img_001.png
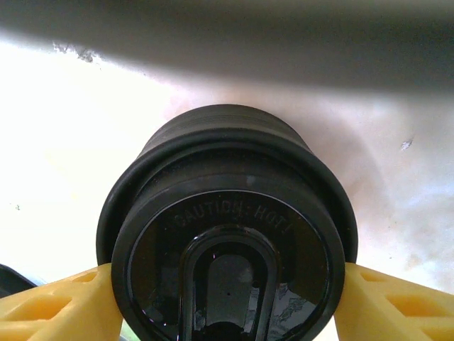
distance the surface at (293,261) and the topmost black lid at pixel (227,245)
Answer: Between the surface at (293,261) and the topmost black lid at pixel (227,245), the distance is 2.1cm.
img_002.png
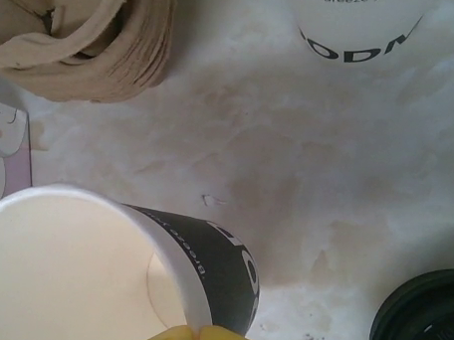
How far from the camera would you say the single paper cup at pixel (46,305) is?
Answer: In camera coordinates, the single paper cup at pixel (46,305) has a depth of 13.7cm.
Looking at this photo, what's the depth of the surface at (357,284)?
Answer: The depth of the surface at (357,284) is 21.8cm.
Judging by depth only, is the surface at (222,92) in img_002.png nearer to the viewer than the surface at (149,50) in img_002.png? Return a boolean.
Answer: false
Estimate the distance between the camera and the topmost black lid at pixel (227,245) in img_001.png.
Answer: The z-distance from the camera to the topmost black lid at pixel (227,245) in img_001.png is 7.7cm.
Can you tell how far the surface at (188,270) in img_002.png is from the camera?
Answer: From where the picture was taken, the surface at (188,270) in img_002.png is about 9.8cm away.
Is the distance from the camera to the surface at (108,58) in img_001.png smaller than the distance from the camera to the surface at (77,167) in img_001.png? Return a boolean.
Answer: true
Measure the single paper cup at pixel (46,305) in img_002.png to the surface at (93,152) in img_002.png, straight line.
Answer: distance from the single paper cup at pixel (46,305) in img_002.png to the surface at (93,152) in img_002.png is roughly 15.7cm
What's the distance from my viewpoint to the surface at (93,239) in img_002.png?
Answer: From where the picture was taken, the surface at (93,239) in img_002.png is about 14.5cm away.
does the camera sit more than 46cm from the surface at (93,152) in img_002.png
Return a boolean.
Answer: false
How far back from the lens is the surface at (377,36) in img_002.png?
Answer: Along the camera's viewing axis, the surface at (377,36) in img_002.png is 19.2cm out.
